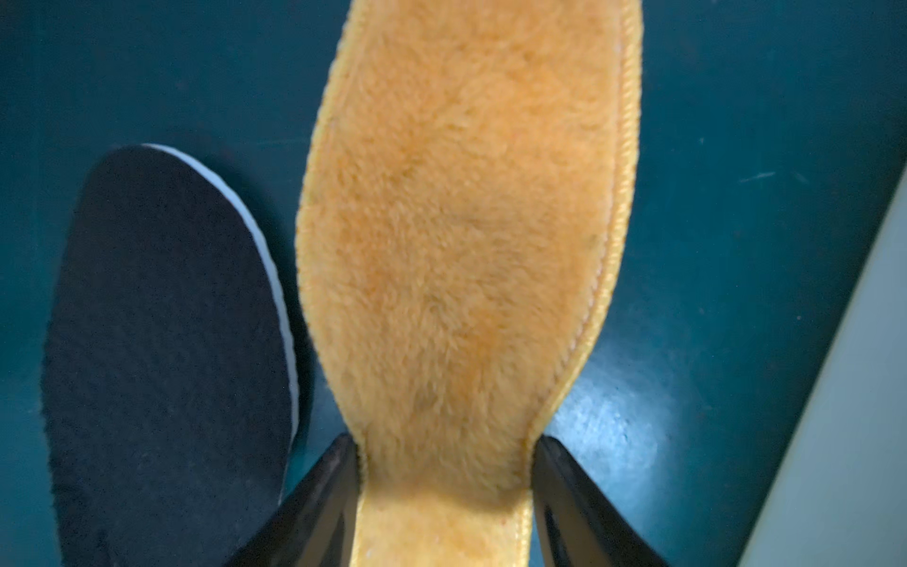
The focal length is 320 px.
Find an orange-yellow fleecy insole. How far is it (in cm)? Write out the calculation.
Position in the image: (464, 211)
Opposite edges: (298, 275), (613, 287)
Apparent size = √((613 − 298)² + (287 − 275)²) = 315 px
Real size ≈ 8.2 cm
Distance from the camera = focal length × real size / apparent size = 320 × 8.2 / 315 = 8.3 cm
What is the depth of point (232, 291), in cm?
9.1
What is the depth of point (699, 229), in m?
0.088
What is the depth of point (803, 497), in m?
0.100
